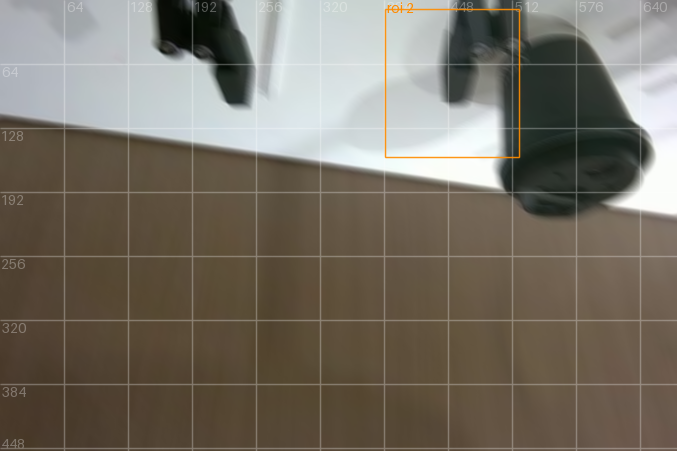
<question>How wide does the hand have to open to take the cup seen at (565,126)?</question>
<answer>Around 82 millimetres across.</answer>
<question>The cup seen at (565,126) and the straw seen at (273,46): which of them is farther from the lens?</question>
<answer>The straw is more distant.</answer>
